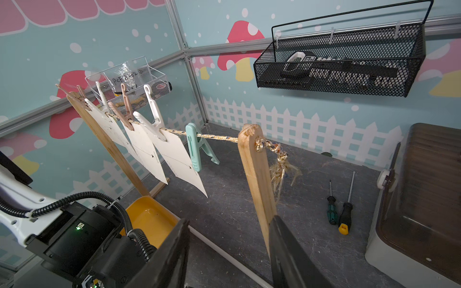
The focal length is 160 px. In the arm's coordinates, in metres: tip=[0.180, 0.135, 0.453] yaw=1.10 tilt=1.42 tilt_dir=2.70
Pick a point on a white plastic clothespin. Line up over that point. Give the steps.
White plastic clothespin: at (154, 127)
Going straight down, the gripper lands: below the picture
Offset right in the picture ≈ -0.109 m
Offset up in the picture ≈ 0.149 m
Picture right, in the arm's axes = (cos(yaw), sin(yaw)) = (cos(1.10), sin(1.10)) = (0.454, 0.891)
Picture up, in the arm's axes = (-sin(yaw), cos(yaw)) = (-0.891, 0.454)
Move = offset right × picture right + offset up × picture up = -0.109 × (0.454, 0.891) + 0.149 × (-0.891, 0.454) = (-0.182, -0.029) m
New position = tip + move = (0.180, 0.135) + (-0.182, -0.029) = (-0.002, 0.106) m
Length of the move = √((-0.182)² + (-0.029)²) = 0.184 m
Lined up before moving (within 0.02 m)? 0.184 ≥ 0.02, so no
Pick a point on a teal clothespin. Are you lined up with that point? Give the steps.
Teal clothespin: at (196, 144)
Going straight down, the gripper lands: below the picture
Offset right in the picture ≈ -0.041 m
Offset up in the picture ≈ 0.103 m
Picture right, in the arm's axes = (cos(yaw), sin(yaw)) = (cos(1.10), sin(1.10)) = (0.454, 0.891)
Picture up, in the arm's axes = (-sin(yaw), cos(yaw)) = (-0.891, 0.454)
Move = offset right × picture right + offset up × picture up = -0.041 × (0.454, 0.891) + 0.103 × (-0.891, 0.454) = (-0.110, 0.010) m
New position = tip + move = (0.180, 0.135) + (-0.110, 0.010) = (0.070, 0.145) m
Length of the move = √((-0.110)² + 0.010²) = 0.110 m
Lined up (within 0.02 m)? 0.110 ≥ 0.02, so no
